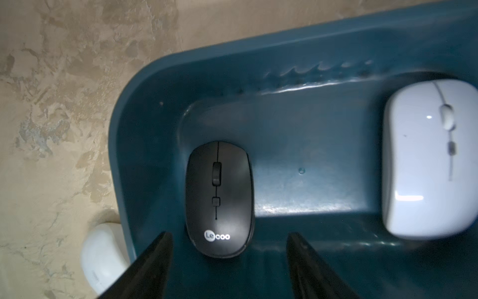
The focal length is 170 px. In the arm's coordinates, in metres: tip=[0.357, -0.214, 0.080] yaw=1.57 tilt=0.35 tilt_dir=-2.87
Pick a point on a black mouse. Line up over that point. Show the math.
Black mouse: pixel (219, 193)
Spot straight below the gripper: (235, 211)
Error right in the image: about -0.011 m
Error up in the image: about 0.012 m
Image right, in the arm's axes = (cos(yaw), sin(yaw)) = (cos(1.57), sin(1.57)) = (0.001, 1.000)
Image up, in the arm's axes = (-sin(yaw), cos(yaw)) = (-1.000, 0.001)
Move = error right * image right + error up * image up = -0.011 * (0.001, 1.000) + 0.012 * (-1.000, 0.001) = (-0.012, -0.011) m
New position = tip + move = (0.357, -0.214) + (-0.012, -0.011) = (0.345, -0.225) m
Length of the move = sqrt((-0.012)^2 + (-0.011)^2) = 0.016 m
Lined up to begin with (within 0.02 m)? 0.016 < 0.02, so yes
